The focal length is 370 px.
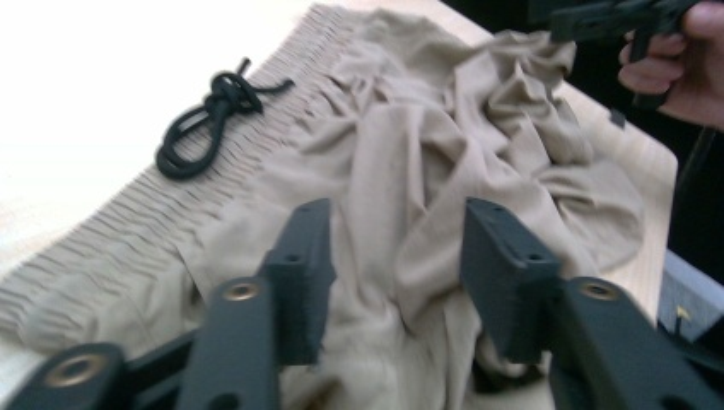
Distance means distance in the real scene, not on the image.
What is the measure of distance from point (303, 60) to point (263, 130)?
0.329 feet

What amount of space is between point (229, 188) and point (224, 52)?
156 millimetres

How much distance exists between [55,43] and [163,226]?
17.3 centimetres

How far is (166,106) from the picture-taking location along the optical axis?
0.237 metres

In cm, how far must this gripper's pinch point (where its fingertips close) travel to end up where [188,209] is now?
12.1

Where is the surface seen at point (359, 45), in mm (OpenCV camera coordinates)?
(-1, -145, 335)

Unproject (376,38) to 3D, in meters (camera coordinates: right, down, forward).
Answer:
(0.016, -0.159, 0.353)

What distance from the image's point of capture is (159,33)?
287 millimetres

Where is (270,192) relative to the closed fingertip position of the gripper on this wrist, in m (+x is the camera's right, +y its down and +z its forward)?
(-0.061, -0.013, 0.095)

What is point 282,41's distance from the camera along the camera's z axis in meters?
0.324

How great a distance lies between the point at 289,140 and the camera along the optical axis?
0.787ft

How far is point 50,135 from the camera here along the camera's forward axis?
7.70 inches

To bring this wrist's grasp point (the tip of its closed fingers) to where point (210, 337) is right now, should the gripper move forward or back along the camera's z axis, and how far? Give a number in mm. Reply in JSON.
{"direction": "back", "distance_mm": 53}

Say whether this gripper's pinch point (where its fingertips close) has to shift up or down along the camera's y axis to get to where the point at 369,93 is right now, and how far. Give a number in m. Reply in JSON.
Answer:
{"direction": "up", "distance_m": 0.094}

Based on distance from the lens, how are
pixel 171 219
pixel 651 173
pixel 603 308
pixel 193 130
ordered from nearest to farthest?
pixel 603 308 → pixel 171 219 → pixel 193 130 → pixel 651 173

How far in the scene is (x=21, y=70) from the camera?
21.8 cm

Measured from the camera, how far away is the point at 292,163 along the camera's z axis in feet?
0.748

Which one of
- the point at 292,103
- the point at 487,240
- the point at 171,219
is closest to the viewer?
the point at 487,240

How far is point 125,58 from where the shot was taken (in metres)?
0.255

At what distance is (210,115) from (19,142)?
0.094 metres

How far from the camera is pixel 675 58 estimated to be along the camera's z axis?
31.6 centimetres

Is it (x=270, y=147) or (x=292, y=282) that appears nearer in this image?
(x=292, y=282)

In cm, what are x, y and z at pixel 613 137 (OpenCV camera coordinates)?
(31.3, -8.2, 45.3)

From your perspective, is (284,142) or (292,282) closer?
(292,282)

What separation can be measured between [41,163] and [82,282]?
0.285 ft

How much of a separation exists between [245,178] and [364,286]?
9.0cm

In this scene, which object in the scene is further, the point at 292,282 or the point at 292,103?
the point at 292,103
